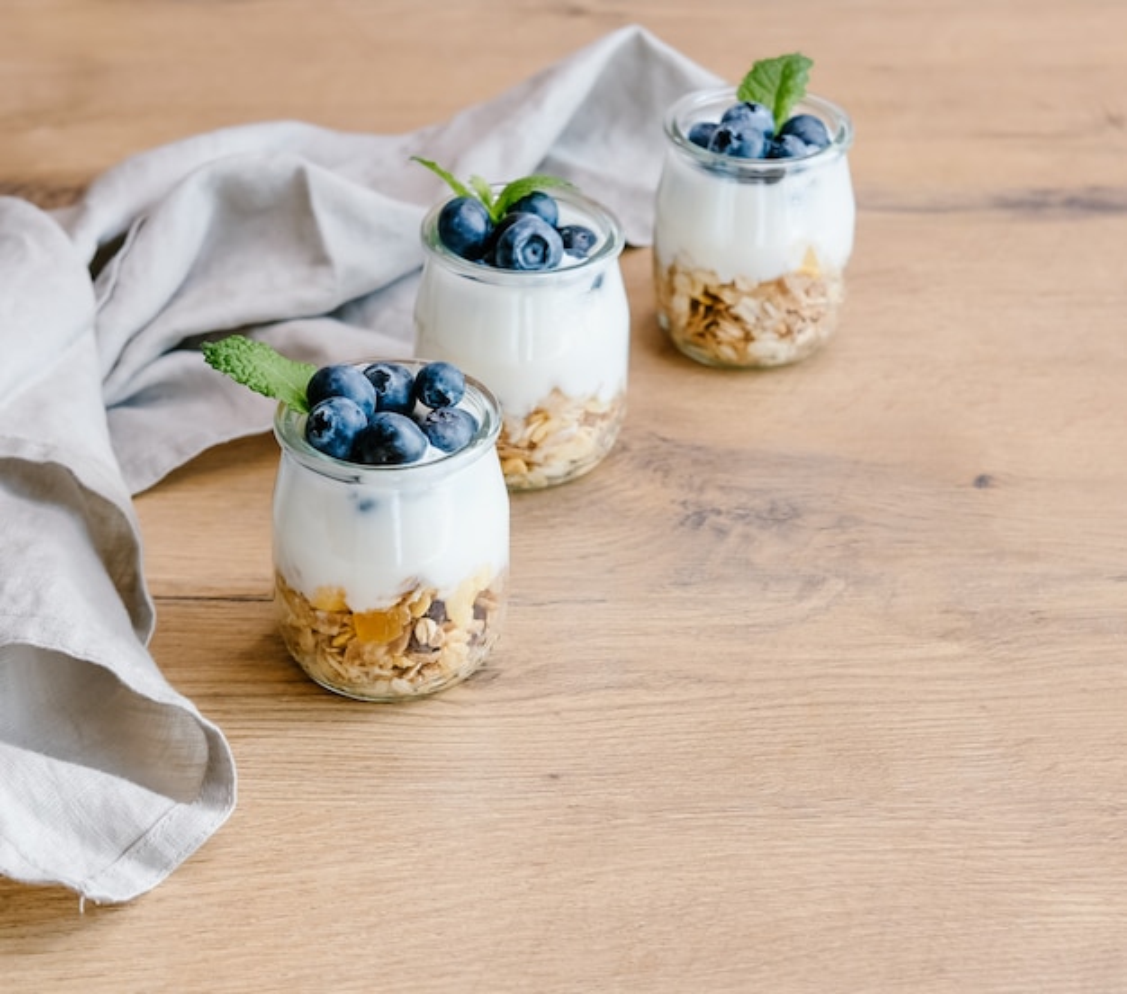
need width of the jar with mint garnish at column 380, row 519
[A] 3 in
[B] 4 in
[A]
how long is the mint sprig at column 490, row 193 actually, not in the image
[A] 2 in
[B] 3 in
[A]
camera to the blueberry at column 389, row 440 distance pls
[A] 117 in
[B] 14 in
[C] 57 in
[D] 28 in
[D]
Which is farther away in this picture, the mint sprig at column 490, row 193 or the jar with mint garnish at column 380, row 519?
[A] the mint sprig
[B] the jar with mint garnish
[A]
